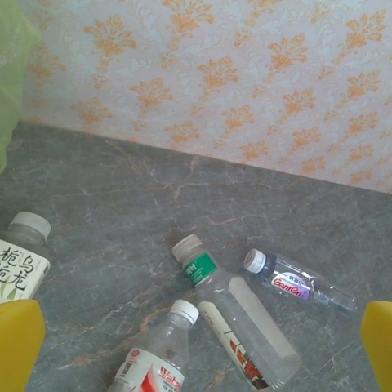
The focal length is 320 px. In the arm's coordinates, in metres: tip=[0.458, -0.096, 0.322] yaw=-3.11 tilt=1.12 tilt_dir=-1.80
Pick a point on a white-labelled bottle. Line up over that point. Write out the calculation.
White-labelled bottle: pixel (2, 269)
Going straight down, the gripper lands at: (61, 385)
Gap right in the image ≈ -0.081 m
Gap up in the image ≈ 0.090 m
Image right, in the arm's axes = (cos(yaw), sin(yaw)) = (cos(-3.11), sin(-3.11)) = (-1.000, -0.032)
Image up, in the arm's axes = (-sin(yaw), cos(yaw)) = (0.032, -1.000)
Move = gap right × image right + gap up × image up = -0.081 × (-1.000, -0.032) + 0.090 × (0.032, -1.000) = (0.084, -0.087) m
New position = tip + move = (0.458, -0.096) + (0.084, -0.087) = (0.542, -0.183) m
Length of the move = √(0.084² + (-0.087)²) = 0.121 m
Lined up already (within 0.02 m)? 0.121 ≥ 0.02, so no
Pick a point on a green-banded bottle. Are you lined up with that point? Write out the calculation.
Green-banded bottle: pixel (235, 315)
Going straight down, the gripper lands at: (61, 385)
Gap right in the image ≈ 0.171 m
Gap up in the image ≈ 0.075 m
Image right, in the arm's axes = (cos(yaw), sin(yaw)) = (cos(-3.11), sin(-3.11)) = (-1.000, -0.032)
Image up, in the arm's axes = (-sin(yaw), cos(yaw)) = (0.032, -1.000)
Move = gap right × image right + gap up × image up = 0.171 × (-1.000, -0.032) + 0.075 × (0.032, -1.000) = (-0.169, -0.080) m
New position = tip + move = (0.458, -0.096) + (-0.169, -0.080) = (0.289, -0.176) m
Length of the move = √((-0.169)² + (-0.080)²) = 0.187 m
Lined up (within 0.02 m)? 0.187 ≥ 0.02, so no
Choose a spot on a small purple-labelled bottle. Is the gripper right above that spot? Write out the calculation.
Small purple-labelled bottle: pixel (296, 279)
Going straight down, the gripper lands at: (61, 385)
Gap right in the image ≈ 0.276 m
Gap up in the image ≈ 0.135 m
Image right, in the arm's axes = (cos(yaw), sin(yaw)) = (cos(-3.11), sin(-3.11)) = (-1.000, -0.032)
Image up, in the arm's axes = (-sin(yaw), cos(yaw)) = (0.032, -1.000)
Move = gap right × image right + gap up × image up = 0.276 × (-1.000, -0.032) + 0.135 × (0.032, -1.000) = (-0.272, -0.144) m
New position = tip + move = (0.458, -0.096) + (-0.272, -0.144) = (0.186, -0.240) m
Length of the move = √((-0.272)² + (-0.144)²) = 0.308 m
Lined up (within 0.02 m)? 0.308 ≥ 0.02, so no
